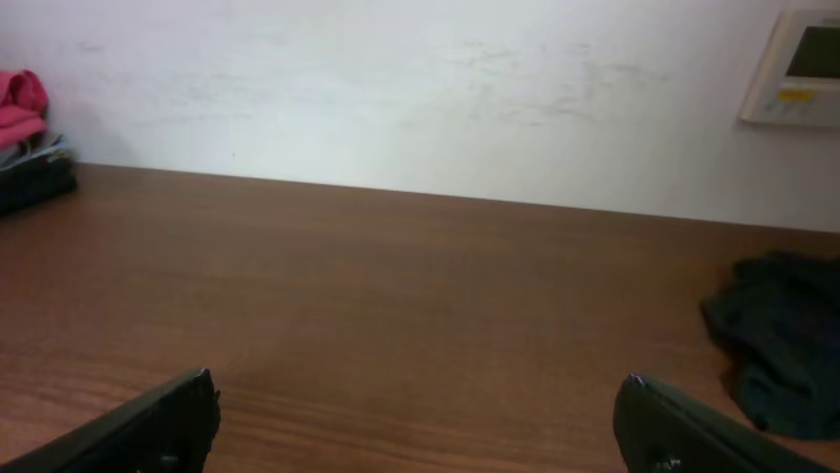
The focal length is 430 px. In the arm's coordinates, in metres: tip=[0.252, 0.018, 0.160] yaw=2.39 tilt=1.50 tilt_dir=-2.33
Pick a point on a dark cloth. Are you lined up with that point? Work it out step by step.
Dark cloth: at (775, 315)
Spot straight below the gripper: below the picture
Offset right in the picture ≈ 0.310 m
Offset up in the picture ≈ 0.217 m
Picture right, in the arm's axes = (cos(yaw), sin(yaw)) = (cos(2.39), sin(2.39)) = (-0.731, 0.683)
Picture up, in the arm's axes = (-sin(yaw), cos(yaw)) = (-0.683, -0.731)
Move = offset right × picture right + offset up × picture up = 0.310 × (-0.731, 0.683) + 0.217 × (-0.683, -0.731) = (-0.375, 0.053) m
Target = tip + move = (0.252, 0.018) + (-0.375, 0.053) = (-0.123, 0.071) m
Distance to move = √((-0.375)² + 0.053²) = 0.379 m
Lined up (within 0.02 m)? 0.379 ≥ 0.02, so no
